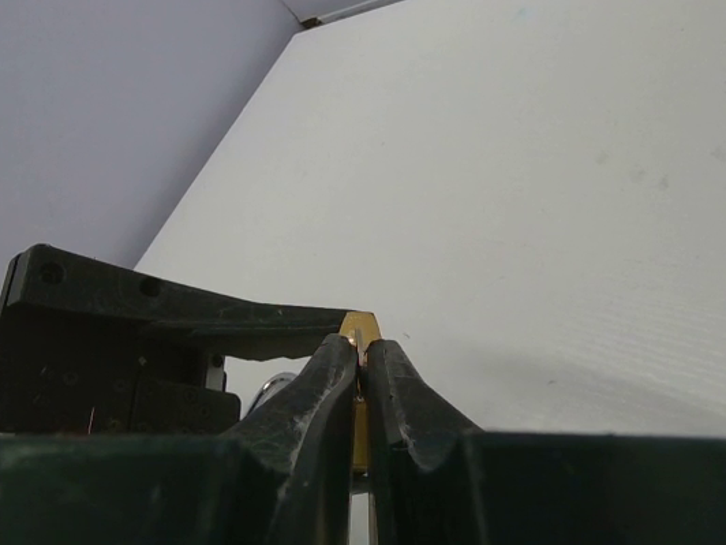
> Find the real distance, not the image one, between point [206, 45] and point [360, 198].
463 millimetres
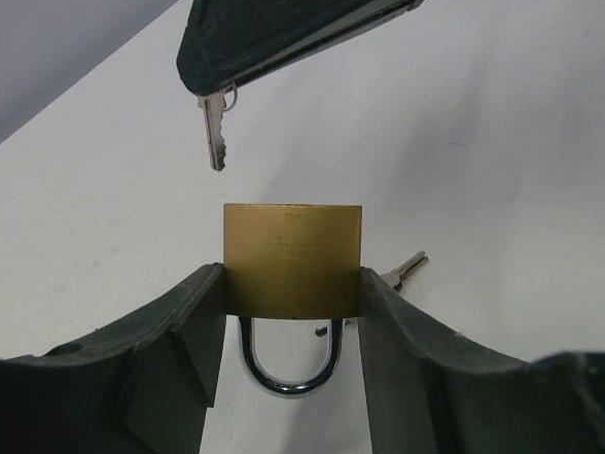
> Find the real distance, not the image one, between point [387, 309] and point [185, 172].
301 millimetres
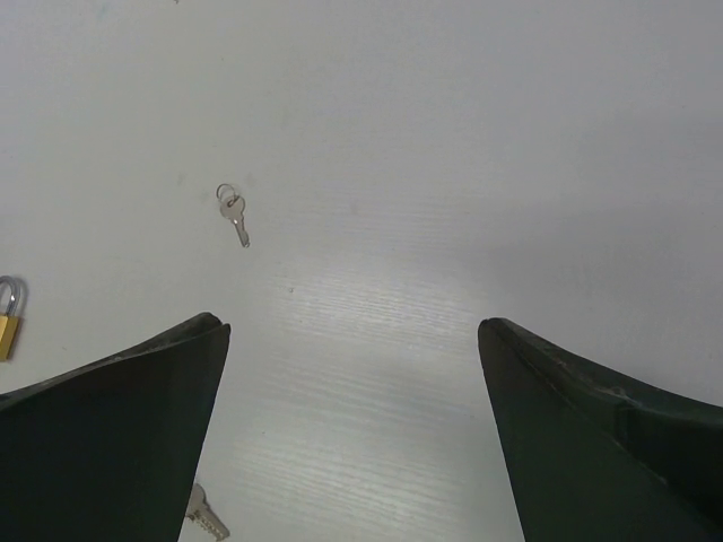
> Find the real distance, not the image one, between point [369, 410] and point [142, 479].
204 millimetres
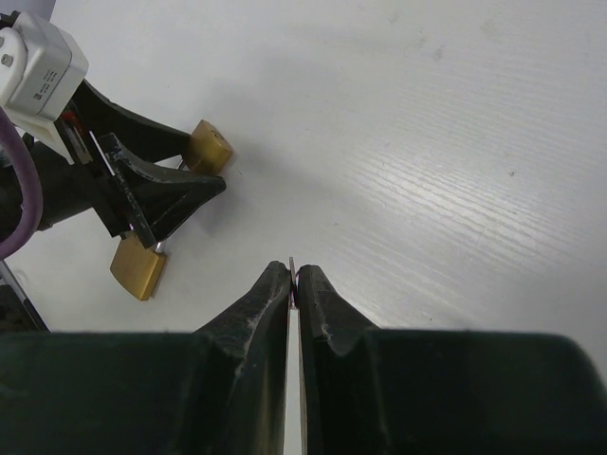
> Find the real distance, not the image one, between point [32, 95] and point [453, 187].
244 millimetres
